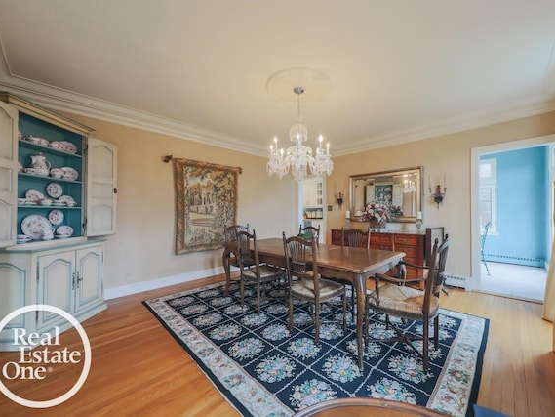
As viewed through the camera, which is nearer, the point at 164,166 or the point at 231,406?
the point at 231,406

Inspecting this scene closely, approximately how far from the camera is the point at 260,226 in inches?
202

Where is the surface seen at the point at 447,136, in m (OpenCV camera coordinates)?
(2.74, -1.16, 3.57)

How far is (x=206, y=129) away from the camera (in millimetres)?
4149

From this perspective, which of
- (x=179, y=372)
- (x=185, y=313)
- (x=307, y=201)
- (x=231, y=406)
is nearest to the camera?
(x=231, y=406)

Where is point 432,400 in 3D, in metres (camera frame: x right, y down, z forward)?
(0.99, 1.22, 1.41)

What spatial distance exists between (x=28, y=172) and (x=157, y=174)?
1428 mm

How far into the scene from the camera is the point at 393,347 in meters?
1.98

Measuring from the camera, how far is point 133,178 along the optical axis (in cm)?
357

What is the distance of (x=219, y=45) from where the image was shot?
205 centimetres

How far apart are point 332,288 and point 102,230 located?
2886 mm

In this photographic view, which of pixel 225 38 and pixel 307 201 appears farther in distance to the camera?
pixel 307 201

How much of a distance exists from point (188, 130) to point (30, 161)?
196 cm

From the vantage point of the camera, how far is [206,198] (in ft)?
14.0

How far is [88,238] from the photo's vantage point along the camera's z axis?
303 cm

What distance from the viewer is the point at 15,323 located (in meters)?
2.20

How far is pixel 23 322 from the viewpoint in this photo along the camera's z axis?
222cm

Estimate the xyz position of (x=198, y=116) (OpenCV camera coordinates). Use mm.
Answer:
(-1186, -1397, 3612)

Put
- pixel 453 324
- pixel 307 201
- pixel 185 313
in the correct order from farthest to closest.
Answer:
pixel 307 201, pixel 185 313, pixel 453 324

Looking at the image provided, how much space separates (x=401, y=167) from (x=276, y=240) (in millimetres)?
2605

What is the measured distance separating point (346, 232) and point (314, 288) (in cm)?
146

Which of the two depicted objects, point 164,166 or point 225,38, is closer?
point 225,38

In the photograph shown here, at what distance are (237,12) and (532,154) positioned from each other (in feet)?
20.7
